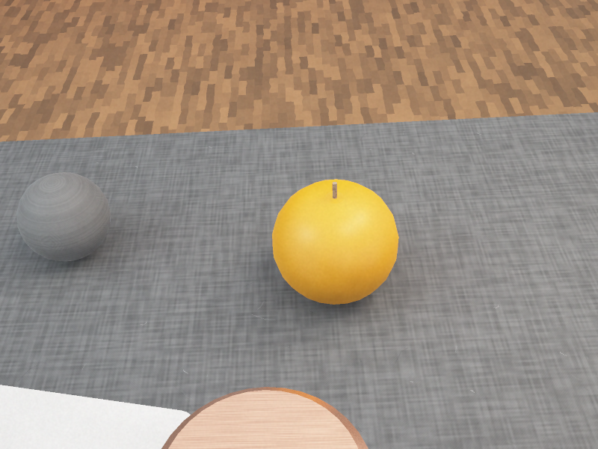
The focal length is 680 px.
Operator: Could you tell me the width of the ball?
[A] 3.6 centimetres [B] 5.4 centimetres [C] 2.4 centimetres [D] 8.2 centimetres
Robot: B
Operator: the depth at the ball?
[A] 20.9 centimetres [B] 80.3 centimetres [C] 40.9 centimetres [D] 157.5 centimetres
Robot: C
